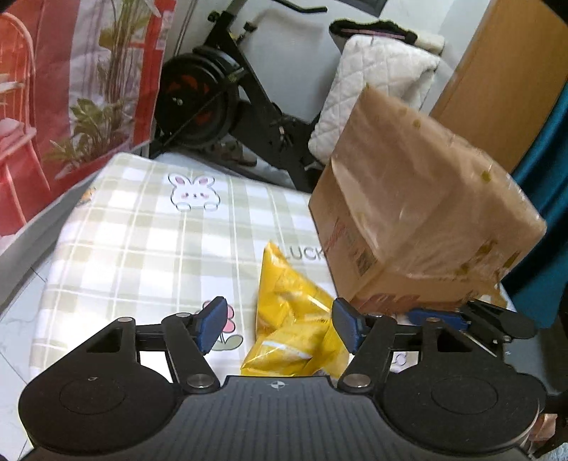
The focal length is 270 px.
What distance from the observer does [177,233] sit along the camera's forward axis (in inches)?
11.54

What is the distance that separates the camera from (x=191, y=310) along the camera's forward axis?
236 mm

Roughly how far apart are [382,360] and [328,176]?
1.037 ft

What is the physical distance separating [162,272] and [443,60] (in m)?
0.998

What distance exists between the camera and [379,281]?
232mm

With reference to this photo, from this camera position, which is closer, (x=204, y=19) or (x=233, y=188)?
(x=233, y=188)

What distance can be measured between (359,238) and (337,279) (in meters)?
0.064

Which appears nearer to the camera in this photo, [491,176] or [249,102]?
[491,176]

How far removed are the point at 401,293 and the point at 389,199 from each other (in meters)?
0.096

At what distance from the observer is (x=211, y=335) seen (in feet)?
0.336

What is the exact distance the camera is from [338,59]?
99.0 centimetres

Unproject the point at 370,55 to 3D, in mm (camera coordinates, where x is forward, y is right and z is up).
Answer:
(652, 285, 583)

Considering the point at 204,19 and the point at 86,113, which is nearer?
the point at 86,113

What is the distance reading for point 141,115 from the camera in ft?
2.559

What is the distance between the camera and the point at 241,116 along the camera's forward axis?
105.9 centimetres

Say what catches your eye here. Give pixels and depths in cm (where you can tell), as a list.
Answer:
- exercise bike (213,92): 96.5 cm
- white quilted cover (374,62): 64.4 cm
- yellow snack packet (291,319): 19.0 cm
- teal curtain (547,184)
- red printed backdrop (53,89)

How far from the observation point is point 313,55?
101.3 centimetres

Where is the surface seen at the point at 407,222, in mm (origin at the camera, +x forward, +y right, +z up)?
(201, 105, 14)
